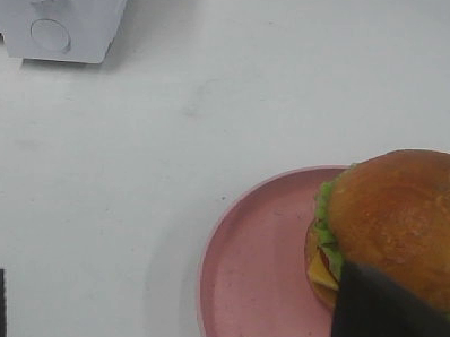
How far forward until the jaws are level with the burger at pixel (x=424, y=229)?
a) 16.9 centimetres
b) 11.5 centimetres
a)
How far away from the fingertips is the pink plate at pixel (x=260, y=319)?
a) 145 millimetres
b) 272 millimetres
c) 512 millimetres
b)
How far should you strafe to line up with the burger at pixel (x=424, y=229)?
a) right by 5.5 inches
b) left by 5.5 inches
a)
